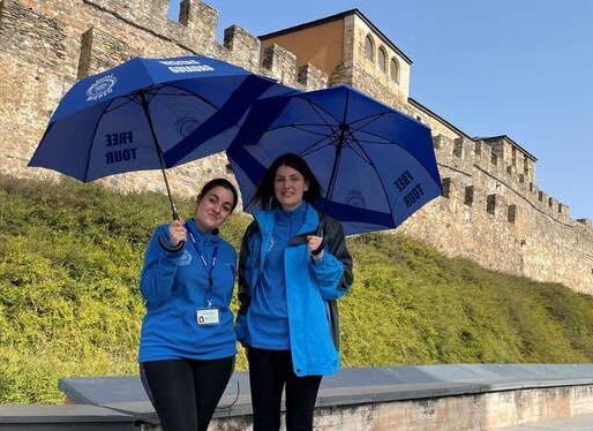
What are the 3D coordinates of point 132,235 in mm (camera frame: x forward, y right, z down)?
(10377, -2810, 348)

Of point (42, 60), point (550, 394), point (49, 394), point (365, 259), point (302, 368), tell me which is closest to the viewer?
point (302, 368)

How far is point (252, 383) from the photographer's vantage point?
2786 mm

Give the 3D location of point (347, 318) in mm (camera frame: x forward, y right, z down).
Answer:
(11803, 998, 2012)

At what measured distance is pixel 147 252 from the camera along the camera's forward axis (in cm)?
267

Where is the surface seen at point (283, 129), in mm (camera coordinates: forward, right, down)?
(3283, -71, -454)

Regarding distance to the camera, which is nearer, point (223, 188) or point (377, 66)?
point (223, 188)

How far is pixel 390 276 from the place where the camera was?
1500cm

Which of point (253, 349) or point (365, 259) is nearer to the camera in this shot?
point (253, 349)

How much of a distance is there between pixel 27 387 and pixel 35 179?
6904mm

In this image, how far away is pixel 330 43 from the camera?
25297 mm

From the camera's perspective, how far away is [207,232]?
2850 mm

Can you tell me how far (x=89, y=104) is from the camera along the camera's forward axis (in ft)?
8.55

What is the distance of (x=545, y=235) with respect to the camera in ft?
109

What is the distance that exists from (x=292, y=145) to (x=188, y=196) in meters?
12.0

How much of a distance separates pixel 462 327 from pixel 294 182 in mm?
12831

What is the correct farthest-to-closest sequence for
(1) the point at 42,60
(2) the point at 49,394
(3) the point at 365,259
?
(3) the point at 365,259 → (1) the point at 42,60 → (2) the point at 49,394

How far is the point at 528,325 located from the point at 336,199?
53.0ft

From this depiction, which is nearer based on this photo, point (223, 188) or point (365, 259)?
point (223, 188)

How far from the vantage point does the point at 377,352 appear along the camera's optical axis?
1122 cm

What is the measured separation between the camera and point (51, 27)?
13.0 meters

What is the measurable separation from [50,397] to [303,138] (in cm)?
380

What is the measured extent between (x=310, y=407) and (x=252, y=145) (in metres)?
1.44
